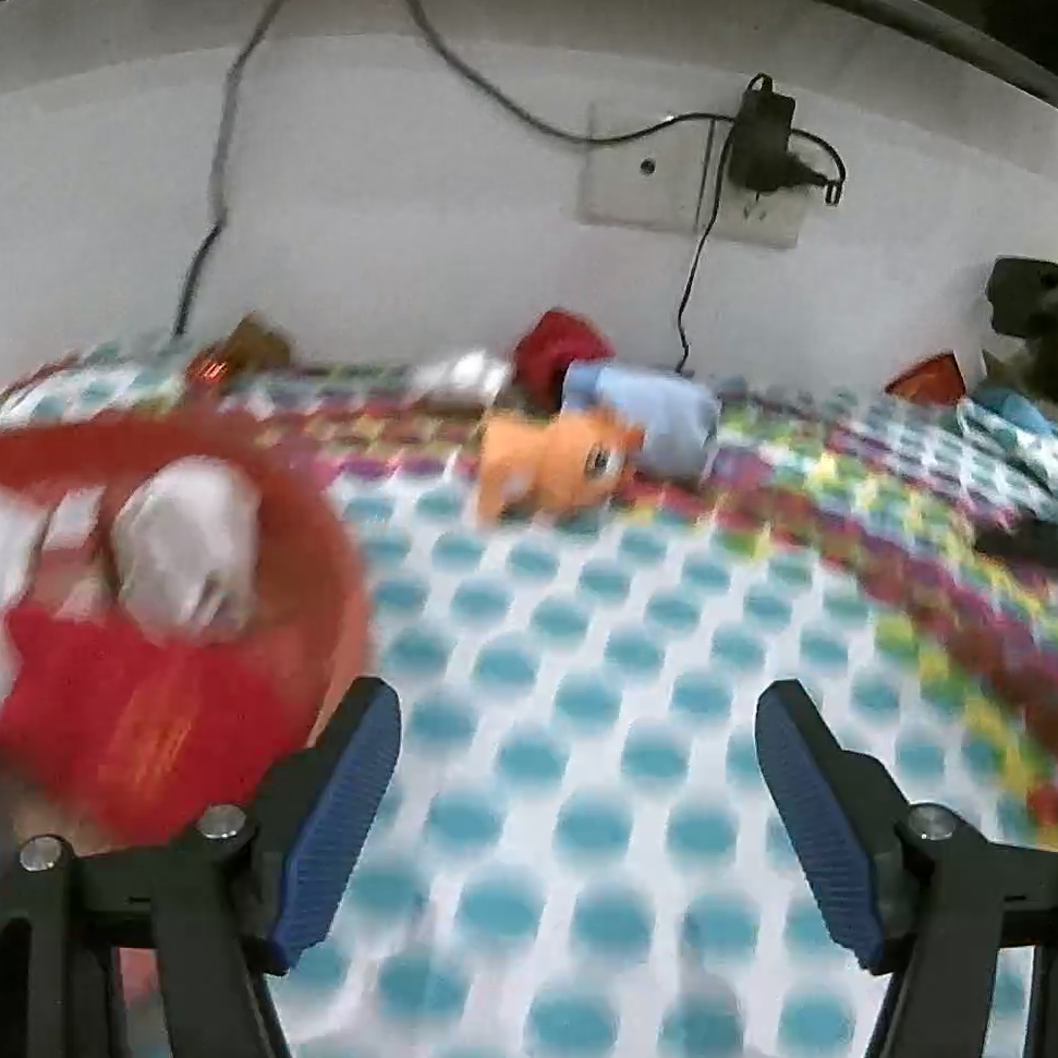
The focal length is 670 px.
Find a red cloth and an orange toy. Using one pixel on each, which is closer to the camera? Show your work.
Red cloth: pixel (141, 730), depth ≈ 14.2 cm
Orange toy: pixel (564, 464), depth ≈ 31.0 cm
Compare the depths: 14.2 < 31.0
Closer to the camera: red cloth
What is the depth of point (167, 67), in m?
0.317
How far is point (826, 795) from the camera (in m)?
0.083
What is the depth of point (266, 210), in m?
0.394
